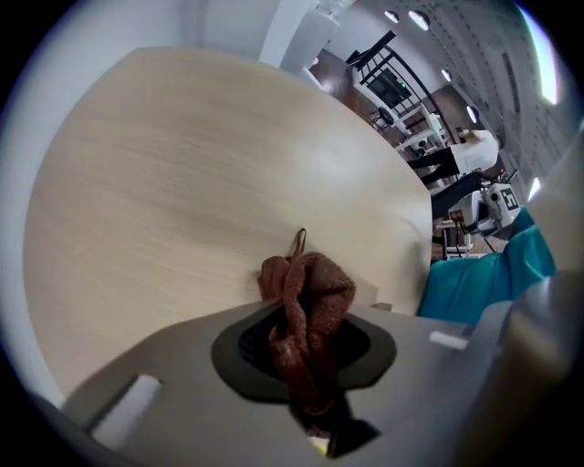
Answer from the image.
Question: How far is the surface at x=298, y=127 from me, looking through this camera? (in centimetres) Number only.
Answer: 18.7

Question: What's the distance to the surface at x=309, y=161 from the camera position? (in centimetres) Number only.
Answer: 18.9

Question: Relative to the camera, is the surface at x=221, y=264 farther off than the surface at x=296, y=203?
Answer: No

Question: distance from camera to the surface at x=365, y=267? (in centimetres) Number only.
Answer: 22.2

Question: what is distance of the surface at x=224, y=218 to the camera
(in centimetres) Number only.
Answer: 13.7

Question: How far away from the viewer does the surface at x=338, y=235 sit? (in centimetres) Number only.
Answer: 20.0

